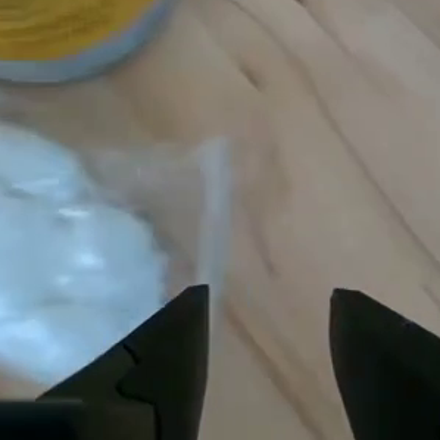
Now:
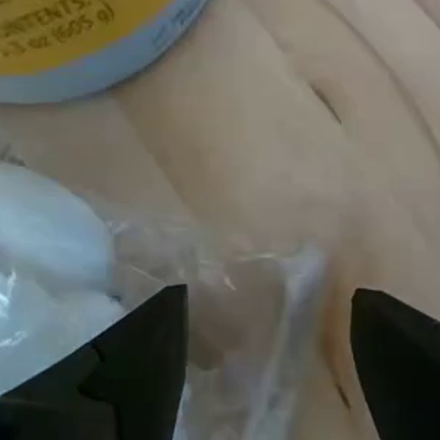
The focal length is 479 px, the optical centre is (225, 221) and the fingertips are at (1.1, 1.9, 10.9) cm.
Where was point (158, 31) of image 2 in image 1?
[138, 30]
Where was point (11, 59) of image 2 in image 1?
[41, 49]
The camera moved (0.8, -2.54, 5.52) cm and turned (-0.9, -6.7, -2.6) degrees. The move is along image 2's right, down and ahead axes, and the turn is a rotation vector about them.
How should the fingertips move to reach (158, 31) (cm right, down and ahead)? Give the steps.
Same point in image 1: (138, 30)
Lens distortion: small
With the camera's turn undone = (138, 30) rotated by (0.9, 6.7, 2.6) degrees = (203, 21)
Shift in x = 203 − 158 = 45 px
Pixels from centre = 203 − 225 = -22 px
Depth = (focal length × move right − pixels from centre × move ahead) / shift = (479 × 0.8 − (-22) × 5.52) / 45 = (383.2 − (-121.44)) / 45 = 504.64 / 45 = 11.2 cm
Right of the camera = (x − centre x) × depth / focal length = (158 − 225) × 11.2 / 479 = -1.6 cm
Down from the camera = (y − centre y) × depth / focal length = (31 − 221) × 11.2 / 479 = -4.4 cm
Offset = (right, down, depth) − fingertips = (-1.6, -4.4, 11.2) − (1.1, 1.9, 10.9) = (-2.7, -6.3, 0.3) cm
Would closing now pinch that exact spot? no
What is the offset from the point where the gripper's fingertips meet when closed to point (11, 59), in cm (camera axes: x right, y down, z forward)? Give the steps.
Same point in image 1: (41, 49)
Lens distortion: small
With the camera's turn undone = (41, 49) rotated by (0.9, 6.7, 2.6) degrees = (110, 40)
Shift in x = 110 − 11 = 99 px
Pixels from centre = 110 − 225 = -115 px
Depth = (focal length × move right − pixels from centre × move ahead) / shift = (479 × 0.8 − (-115) × 5.52) / 99 = (383.2 − (-634.8)) / 99 = 1018 / 99 = 10.3 cm
Right of the camera = (x − centre x) × depth / focal length = (11 − 225) × 10.3 / 479 = -4.6 cm
Down from the camera = (y − centre y) × depth / focal length = (59 − 221) × 10.3 / 479 = -3.5 cm
Offset = (right, down, depth) − fingertips = (-4.6, -3.5, 10.3) − (1.1, 1.9, 10.9) = (-5.7, -5.4, -0.6) cm
Would closing now pinch that exact spot? no
